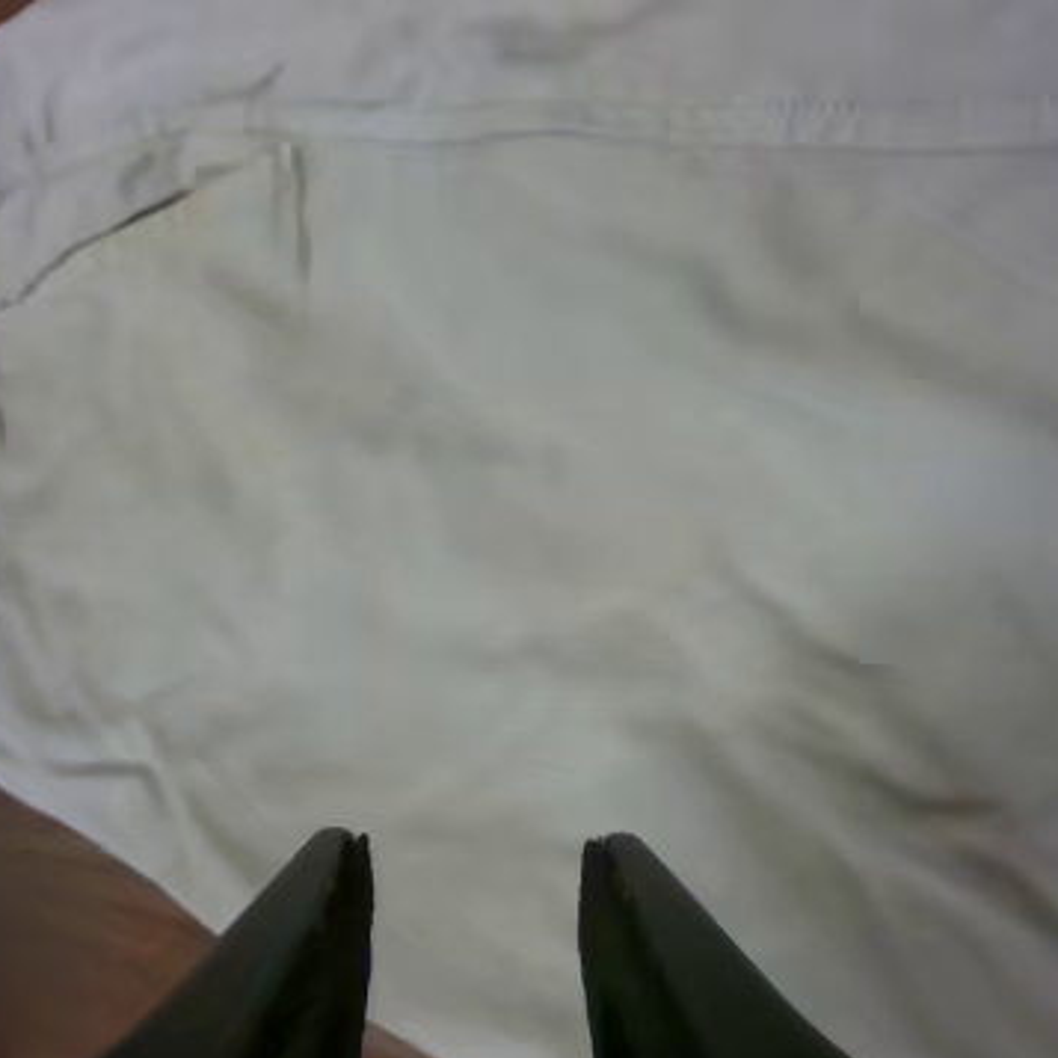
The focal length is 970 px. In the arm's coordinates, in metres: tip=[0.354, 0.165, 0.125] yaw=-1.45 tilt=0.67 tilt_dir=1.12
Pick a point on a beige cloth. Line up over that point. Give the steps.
Beige cloth: pixel (668, 419)
Where the gripper would land: (825, 649)
Gap right in the image ≈ -0.037 m
Gap up in the image ≈ 0.050 m
Image right, in the arm's axes = (cos(yaw), sin(yaw)) = (cos(-1.45), sin(-1.45)) = (0.121, -0.993)
Image up, in the arm's axes = (-sin(yaw), cos(yaw)) = (0.993, 0.121)
Move = gap right × image right + gap up × image up = -0.037 × (0.121, -0.993) + 0.050 × (0.993, 0.121) = (0.045, 0.043) m
New position = tip + move = (0.354, 0.165) + (0.045, 0.043) = (0.399, 0.208) m
Distance to move = √(0.045² + 0.043²) = 0.062 m
Lined up before the move (within 0.02 m)? 0.062 ≥ 0.02, so no
